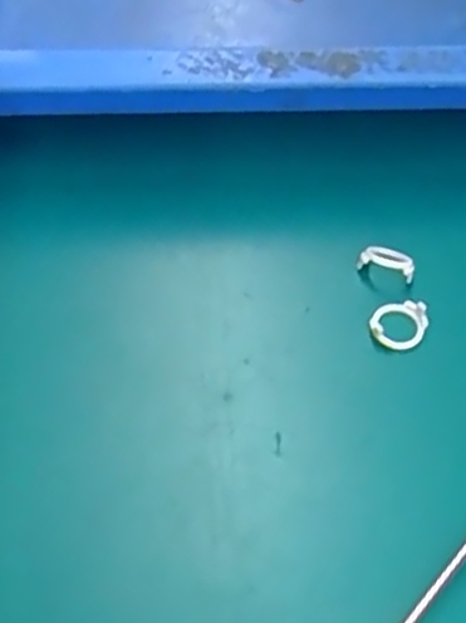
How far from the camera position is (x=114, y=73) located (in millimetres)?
246

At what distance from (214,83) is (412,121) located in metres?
0.078

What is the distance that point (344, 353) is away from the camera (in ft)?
1.044

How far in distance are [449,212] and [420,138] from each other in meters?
0.029

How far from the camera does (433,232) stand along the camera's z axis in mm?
302

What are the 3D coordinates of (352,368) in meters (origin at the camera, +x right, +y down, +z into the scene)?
(0.044, 0.021, 0.322)

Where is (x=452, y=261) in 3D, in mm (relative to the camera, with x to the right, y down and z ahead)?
(80, -18, 310)

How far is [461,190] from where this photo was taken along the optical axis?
0.295 m

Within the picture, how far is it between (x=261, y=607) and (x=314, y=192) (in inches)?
6.14

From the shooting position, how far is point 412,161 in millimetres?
290

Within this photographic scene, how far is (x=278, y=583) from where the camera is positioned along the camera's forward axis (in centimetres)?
33.5

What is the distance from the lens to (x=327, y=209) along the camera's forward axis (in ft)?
0.974

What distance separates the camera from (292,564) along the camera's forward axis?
337 millimetres

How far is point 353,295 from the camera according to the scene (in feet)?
1.008

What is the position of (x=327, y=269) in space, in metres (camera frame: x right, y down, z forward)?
(0.033, -0.015, 0.304)
